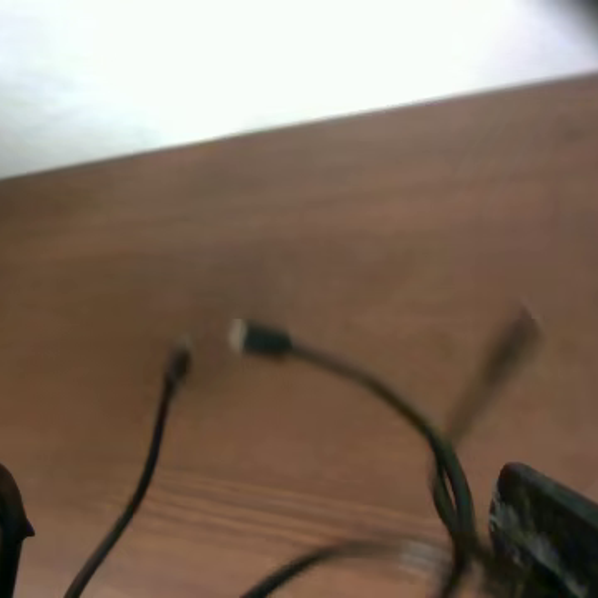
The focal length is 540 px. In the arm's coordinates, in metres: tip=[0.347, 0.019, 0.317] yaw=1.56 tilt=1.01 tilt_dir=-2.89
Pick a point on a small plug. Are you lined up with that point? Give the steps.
Small plug: at (256, 339)
Where the gripper would land if lowered straight down: (421, 581)
Gap right in the image ≈ -0.115 m
Gap up in the image ≈ 0.198 m
Image right, in the arm's axes = (cos(yaw), sin(yaw)) = (cos(1.56), sin(1.56)) = (0.011, 1.000)
Image up, in the arm's axes = (-sin(yaw), cos(yaw)) = (-1.000, 0.011)
Move = gap right · image right + gap up · image up = -0.115 · (0.011, 1.000) + 0.198 · (-1.000, 0.011) = (-0.199, -0.113) m
Target = tip + move = (0.347, 0.019) + (-0.199, -0.113) = (0.148, -0.094) m
Length of the move = √((-0.199)² + (-0.113)²) = 0.229 m
Lined up (within 0.02 m)? 0.229 ≥ 0.02, so no
